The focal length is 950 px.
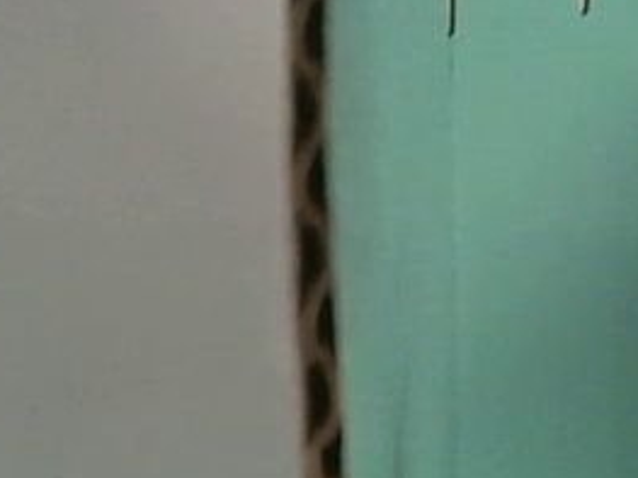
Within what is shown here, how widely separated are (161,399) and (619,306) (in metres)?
0.165

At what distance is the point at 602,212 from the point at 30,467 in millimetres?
187

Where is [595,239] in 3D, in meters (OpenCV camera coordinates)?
(0.067, 0.000, 0.226)

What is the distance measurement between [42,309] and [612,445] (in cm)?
18.2

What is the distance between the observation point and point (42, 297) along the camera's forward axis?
0.315 meters

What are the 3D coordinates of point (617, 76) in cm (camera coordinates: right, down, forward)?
(6.9, -3.7, 21.3)

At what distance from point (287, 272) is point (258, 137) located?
0.059 metres

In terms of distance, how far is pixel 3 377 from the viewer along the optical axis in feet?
0.980

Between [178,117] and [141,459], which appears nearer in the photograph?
[141,459]

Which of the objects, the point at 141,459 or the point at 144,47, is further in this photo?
the point at 144,47

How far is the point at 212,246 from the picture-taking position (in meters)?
0.366

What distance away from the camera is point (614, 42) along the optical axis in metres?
0.209

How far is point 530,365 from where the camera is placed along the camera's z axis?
0.730 ft

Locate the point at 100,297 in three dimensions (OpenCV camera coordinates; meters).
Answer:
(-0.073, 0.020, 0.329)

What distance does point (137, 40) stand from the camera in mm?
371

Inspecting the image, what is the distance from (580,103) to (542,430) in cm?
8.0

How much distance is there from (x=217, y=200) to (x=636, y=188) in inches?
7.29

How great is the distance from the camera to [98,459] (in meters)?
0.311

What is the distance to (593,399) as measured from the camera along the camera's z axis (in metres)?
0.241

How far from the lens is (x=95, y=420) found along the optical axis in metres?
0.314
